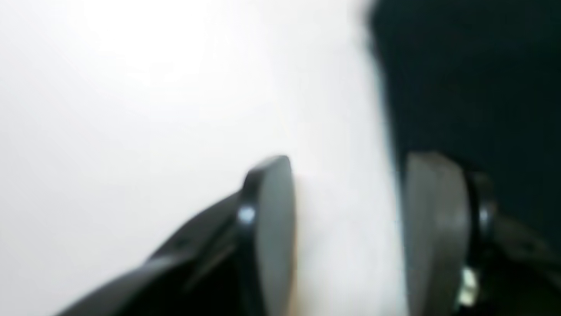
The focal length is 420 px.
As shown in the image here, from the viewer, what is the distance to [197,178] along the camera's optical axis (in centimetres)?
12.5

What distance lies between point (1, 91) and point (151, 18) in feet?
0.142

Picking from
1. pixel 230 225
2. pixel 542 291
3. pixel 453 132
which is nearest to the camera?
pixel 542 291

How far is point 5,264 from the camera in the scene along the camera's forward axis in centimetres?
12.4

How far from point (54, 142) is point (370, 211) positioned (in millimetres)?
89

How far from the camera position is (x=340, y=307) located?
0.396 ft

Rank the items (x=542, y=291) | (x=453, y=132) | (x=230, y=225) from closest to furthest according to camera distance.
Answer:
(x=542, y=291) → (x=230, y=225) → (x=453, y=132)

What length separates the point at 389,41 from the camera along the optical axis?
129mm

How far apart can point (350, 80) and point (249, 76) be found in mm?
29

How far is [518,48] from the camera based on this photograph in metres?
0.129

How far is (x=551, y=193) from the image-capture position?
0.396ft

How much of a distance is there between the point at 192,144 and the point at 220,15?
0.123 ft

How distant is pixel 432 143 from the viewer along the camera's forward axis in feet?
0.414

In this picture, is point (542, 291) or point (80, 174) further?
point (80, 174)

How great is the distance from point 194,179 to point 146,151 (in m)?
0.015

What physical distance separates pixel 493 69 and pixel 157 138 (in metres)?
0.104

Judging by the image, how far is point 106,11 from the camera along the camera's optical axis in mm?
129

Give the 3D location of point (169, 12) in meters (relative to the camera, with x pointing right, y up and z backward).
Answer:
(-0.030, 0.040, -0.129)

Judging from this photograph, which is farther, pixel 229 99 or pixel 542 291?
pixel 229 99

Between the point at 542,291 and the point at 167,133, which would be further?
the point at 167,133

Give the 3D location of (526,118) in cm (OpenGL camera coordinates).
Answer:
(8.0, 1.3, -12.7)

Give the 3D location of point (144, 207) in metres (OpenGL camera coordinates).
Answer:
(-0.037, -0.014, -0.125)

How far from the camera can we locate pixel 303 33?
5.07 inches
